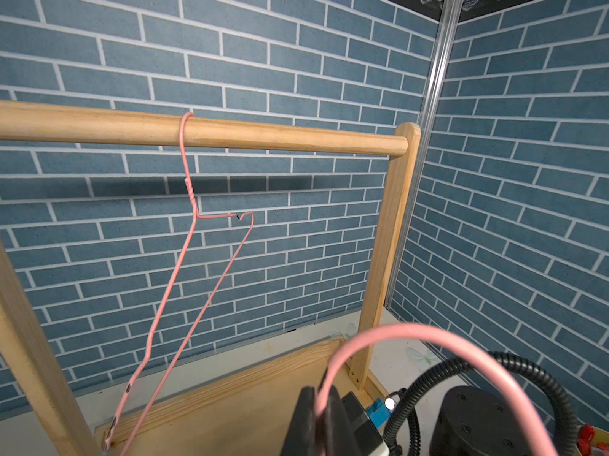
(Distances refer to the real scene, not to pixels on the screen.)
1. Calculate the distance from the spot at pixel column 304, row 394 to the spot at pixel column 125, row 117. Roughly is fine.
281 mm
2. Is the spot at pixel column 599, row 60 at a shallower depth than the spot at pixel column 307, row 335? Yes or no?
yes
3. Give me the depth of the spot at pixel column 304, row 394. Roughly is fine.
83 mm
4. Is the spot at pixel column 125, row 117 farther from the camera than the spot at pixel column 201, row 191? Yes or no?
no
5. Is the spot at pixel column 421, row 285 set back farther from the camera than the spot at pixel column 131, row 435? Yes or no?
yes
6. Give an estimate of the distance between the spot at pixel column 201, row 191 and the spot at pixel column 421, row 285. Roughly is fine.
736 mm
